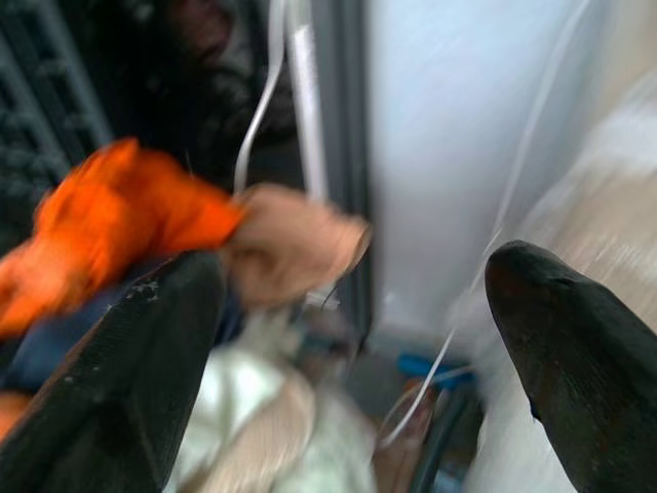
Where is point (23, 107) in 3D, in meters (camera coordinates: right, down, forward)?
(-0.835, -0.373, 1.111)

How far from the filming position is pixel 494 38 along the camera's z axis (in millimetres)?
598

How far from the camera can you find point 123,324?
0.065 meters

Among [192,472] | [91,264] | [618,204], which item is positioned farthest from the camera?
[91,264]

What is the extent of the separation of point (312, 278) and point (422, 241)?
0.526m

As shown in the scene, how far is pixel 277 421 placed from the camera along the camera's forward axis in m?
0.275

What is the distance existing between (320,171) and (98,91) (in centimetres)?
57.5

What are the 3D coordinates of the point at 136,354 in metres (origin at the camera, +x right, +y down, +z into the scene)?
(-0.029, 0.016, 0.061)

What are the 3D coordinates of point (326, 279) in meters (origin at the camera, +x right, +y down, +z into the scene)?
(-0.005, 0.033, 0.399)

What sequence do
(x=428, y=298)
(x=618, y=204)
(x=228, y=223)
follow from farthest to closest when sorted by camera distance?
(x=428, y=298)
(x=228, y=223)
(x=618, y=204)

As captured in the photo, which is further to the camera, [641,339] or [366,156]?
[366,156]

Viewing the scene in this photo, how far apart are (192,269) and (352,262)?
0.338 meters

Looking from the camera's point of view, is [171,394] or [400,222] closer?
[171,394]

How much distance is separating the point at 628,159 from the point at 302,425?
247 mm

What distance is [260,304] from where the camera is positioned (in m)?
0.379

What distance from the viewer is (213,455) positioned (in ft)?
0.800

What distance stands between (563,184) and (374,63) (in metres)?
0.574

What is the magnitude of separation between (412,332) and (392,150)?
47.4 centimetres

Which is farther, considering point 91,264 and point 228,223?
point 228,223

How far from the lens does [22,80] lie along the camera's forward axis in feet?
3.347

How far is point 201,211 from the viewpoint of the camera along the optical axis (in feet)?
1.292

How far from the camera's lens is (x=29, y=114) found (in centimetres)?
111.5

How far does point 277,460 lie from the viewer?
270 mm
